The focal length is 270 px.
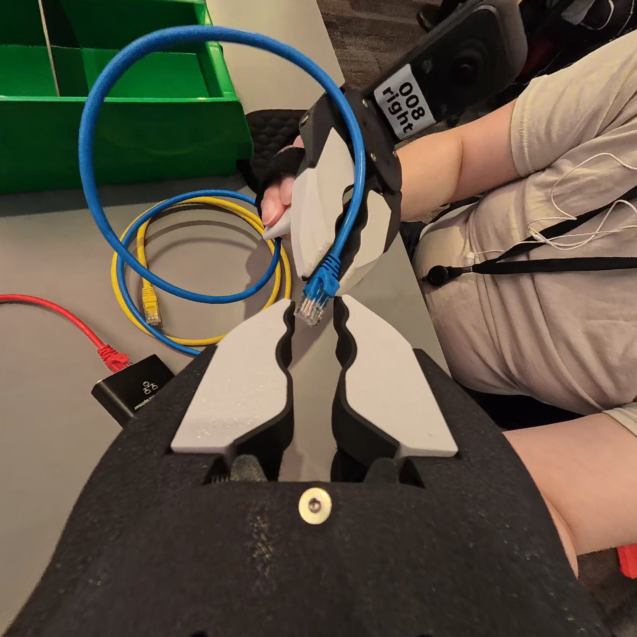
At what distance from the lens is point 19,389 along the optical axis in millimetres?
227

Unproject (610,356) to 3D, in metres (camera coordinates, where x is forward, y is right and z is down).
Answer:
(0.275, 0.301, 0.039)

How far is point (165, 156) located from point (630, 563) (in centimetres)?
212.6

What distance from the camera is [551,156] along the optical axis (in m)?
0.317

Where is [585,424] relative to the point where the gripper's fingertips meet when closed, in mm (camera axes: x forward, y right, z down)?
(113, 258, 110)

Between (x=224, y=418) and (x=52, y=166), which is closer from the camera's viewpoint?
(x=224, y=418)

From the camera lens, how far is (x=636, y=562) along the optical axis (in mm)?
1150

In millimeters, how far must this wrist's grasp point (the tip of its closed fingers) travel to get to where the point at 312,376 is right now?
167

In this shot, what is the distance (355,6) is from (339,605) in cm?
241.5

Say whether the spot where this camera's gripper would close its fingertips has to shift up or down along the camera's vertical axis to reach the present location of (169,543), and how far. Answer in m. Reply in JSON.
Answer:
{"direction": "down", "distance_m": 0.046}

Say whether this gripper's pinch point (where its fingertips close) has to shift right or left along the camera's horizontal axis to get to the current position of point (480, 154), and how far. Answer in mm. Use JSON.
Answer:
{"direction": "right", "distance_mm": 215}

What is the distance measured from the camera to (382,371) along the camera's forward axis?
0.084 metres

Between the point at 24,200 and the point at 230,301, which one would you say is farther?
the point at 24,200

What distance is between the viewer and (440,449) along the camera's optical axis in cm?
6.3

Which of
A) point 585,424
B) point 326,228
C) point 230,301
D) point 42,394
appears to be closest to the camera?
point 326,228

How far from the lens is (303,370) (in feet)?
0.963

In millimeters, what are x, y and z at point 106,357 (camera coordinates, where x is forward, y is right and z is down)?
(227, -181, 33)

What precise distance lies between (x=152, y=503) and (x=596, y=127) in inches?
18.28

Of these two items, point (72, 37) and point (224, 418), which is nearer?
point (224, 418)

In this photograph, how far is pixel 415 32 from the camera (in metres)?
1.642

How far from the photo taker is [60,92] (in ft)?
0.707

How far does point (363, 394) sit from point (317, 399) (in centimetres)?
22.4

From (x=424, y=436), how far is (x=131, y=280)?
11.99 inches

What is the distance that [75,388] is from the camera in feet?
0.779

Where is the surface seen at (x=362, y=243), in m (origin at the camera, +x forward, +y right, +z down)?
(0.151, 0.025, -0.043)

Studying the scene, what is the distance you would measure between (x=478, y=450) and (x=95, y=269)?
1.108ft

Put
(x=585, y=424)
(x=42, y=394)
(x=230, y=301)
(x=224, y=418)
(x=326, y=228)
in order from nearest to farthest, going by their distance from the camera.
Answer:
(x=224, y=418) < (x=326, y=228) < (x=230, y=301) < (x=42, y=394) < (x=585, y=424)
